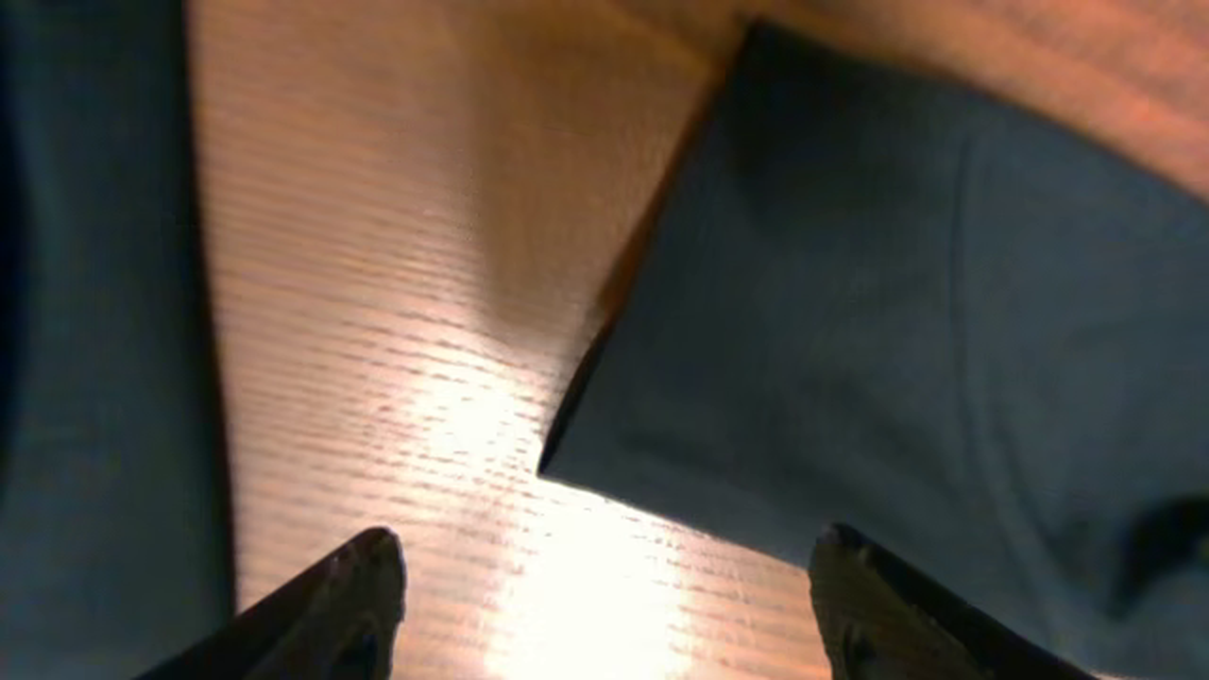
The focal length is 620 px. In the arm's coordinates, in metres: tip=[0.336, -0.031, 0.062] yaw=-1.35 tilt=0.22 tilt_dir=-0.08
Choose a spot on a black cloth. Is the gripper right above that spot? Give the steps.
Black cloth: pixel (900, 357)
Spot straight below the gripper: (589, 401)
Gap right in the picture ≈ 0.085 m
Gap up in the picture ≈ 0.012 m
Picture right, in the arm's axes = (cos(yaw), sin(yaw)) = (cos(-1.35), sin(-1.35)) = (0.219, -0.976)
Picture up, in the arm's axes = (-sin(yaw), cos(yaw)) = (0.976, 0.219)
Move = gap right × picture right + gap up × picture up = 0.085 × (0.219, -0.976) + 0.012 × (0.976, 0.219) = (0.030, -0.080) m
Target = tip + move = (0.336, -0.031) + (0.030, -0.080) = (0.366, -0.111) m
Distance to move = √(0.030² + (-0.080)²) = 0.085 m
Lined up (within 0.02 m)? 0.085 ≥ 0.02, so no
